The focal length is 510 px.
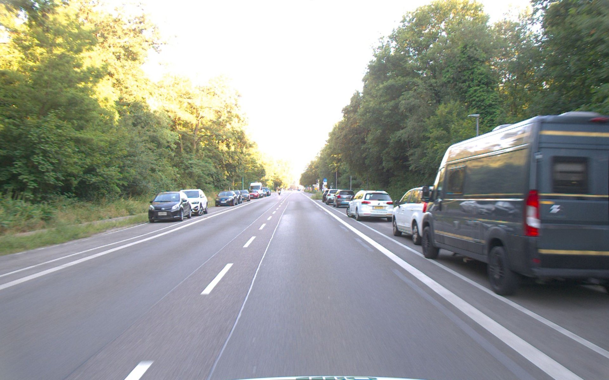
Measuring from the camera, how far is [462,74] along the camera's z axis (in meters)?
36.4

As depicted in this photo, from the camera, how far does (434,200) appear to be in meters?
11.5

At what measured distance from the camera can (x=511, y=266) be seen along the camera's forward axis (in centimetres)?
748

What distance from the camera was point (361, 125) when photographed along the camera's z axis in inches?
1775

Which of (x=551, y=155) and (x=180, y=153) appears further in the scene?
(x=180, y=153)

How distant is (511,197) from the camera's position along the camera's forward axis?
7.46m

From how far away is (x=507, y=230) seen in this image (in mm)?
7534

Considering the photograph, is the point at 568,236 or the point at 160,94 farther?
the point at 160,94

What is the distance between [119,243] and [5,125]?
39.0 ft

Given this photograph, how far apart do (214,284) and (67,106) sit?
2272 centimetres

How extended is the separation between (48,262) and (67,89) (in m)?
18.5

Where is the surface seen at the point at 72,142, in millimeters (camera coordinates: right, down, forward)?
(-12121, -2162, 26154)

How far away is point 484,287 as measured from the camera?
27.0 feet

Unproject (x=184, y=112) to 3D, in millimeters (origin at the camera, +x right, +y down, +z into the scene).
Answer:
(-15610, -8793, 63843)

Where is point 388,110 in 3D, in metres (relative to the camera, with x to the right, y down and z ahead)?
(6.50, -5.97, 42.26)

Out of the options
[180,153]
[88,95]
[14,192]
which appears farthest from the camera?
[180,153]

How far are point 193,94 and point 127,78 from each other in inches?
604

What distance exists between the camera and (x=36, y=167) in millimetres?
25805

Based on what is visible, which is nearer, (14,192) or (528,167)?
(528,167)

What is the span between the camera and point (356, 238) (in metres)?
16.0

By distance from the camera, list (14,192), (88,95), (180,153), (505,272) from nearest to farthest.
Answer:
(505,272)
(14,192)
(88,95)
(180,153)

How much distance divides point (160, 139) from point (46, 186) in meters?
22.8

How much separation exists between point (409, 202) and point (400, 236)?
1.77 metres
